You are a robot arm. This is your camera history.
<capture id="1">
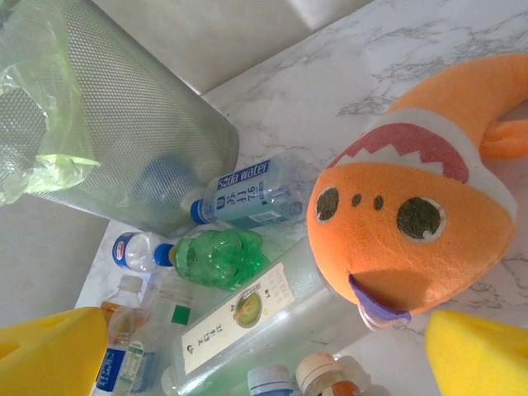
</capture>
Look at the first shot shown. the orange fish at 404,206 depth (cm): 17
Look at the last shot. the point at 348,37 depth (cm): 41
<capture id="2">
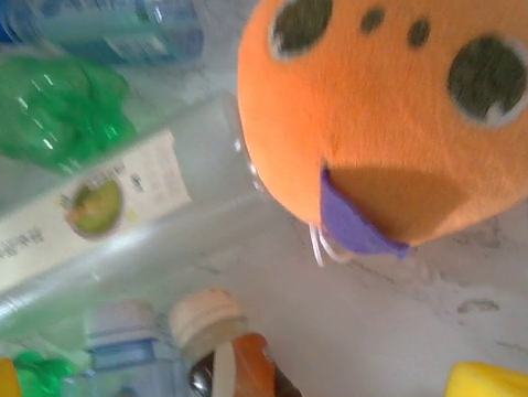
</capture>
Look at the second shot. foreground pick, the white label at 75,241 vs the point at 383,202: point at 383,202
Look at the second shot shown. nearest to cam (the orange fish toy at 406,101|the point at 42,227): orange fish toy at 406,101
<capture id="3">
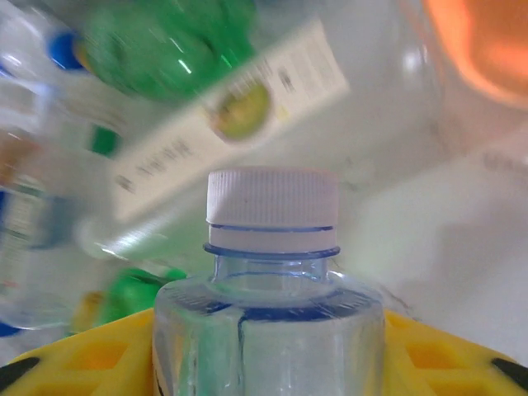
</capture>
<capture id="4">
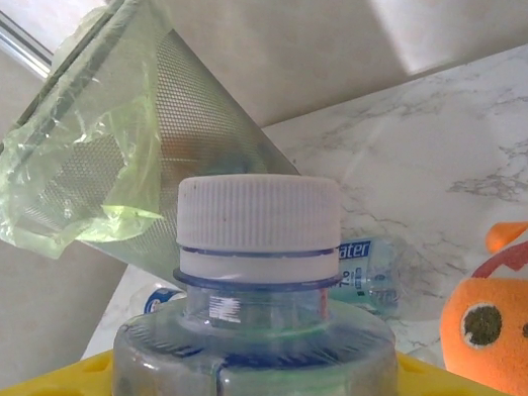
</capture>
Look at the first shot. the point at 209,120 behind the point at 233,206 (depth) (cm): 11
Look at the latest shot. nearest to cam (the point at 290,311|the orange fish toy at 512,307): point at 290,311
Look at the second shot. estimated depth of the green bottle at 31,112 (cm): 21
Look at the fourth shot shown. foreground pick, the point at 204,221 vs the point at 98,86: point at 204,221
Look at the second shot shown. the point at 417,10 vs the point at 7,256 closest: point at 417,10
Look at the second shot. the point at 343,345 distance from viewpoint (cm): 19
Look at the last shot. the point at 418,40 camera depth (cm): 46
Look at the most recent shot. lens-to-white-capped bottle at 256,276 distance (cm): 7
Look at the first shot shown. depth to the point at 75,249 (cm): 71
